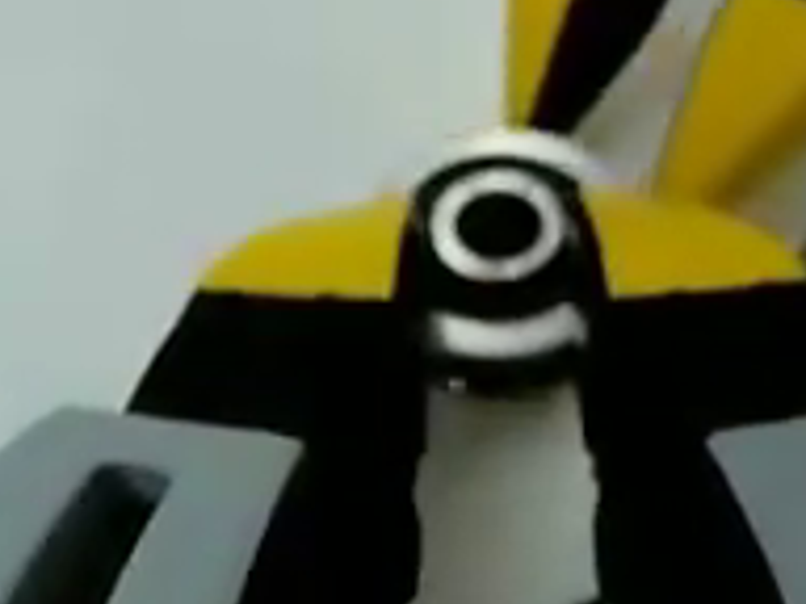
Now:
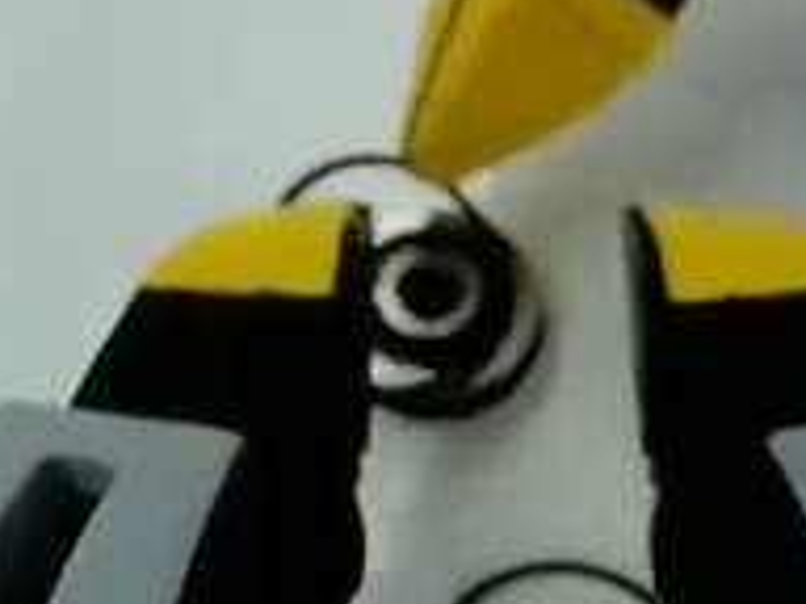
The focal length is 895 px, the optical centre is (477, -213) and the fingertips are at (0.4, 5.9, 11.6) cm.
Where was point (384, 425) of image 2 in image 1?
[446, 427]
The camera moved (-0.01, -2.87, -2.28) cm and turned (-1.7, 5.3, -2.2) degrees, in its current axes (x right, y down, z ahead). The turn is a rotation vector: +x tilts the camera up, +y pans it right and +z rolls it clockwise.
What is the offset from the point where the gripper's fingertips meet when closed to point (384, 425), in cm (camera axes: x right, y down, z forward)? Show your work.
Same point in image 1: (446, 427)
Lens distortion: too large to triangulate
Depth by eye ≈ 13.7 cm
Right of the camera ≈ -1.8 cm
Down from the camera ≈ 12.1 cm
From the fingertips = (right, down, depth) − fingertips = (-1.8, 12.1, 13.7) − (0.4, 5.9, 11.6) = (-2.2, 6.2, 2.1) cm
Between the fingers? no
